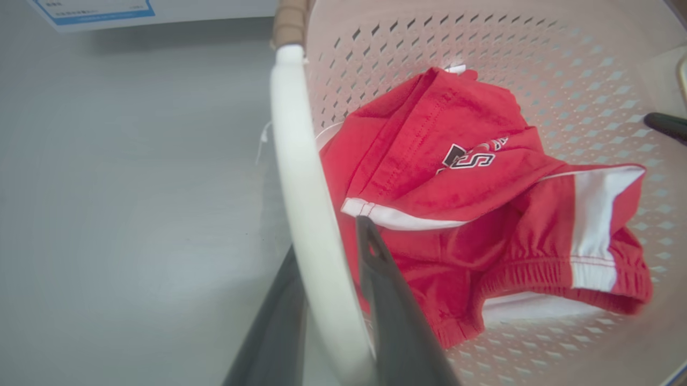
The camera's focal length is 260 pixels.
pixel x=500, y=347/pixel x=134, y=49 closer to camera: Pixel x=500, y=347.
measured depth of pixel x=211, y=370: 19.1 cm.
depth at pixel x=423, y=273: 18.7 cm.
farther target (pixel x=400, y=222, pixel x=214, y=247): Pixel x=214, y=247.
pixel x=496, y=113 depth estimate: 18.9 cm.
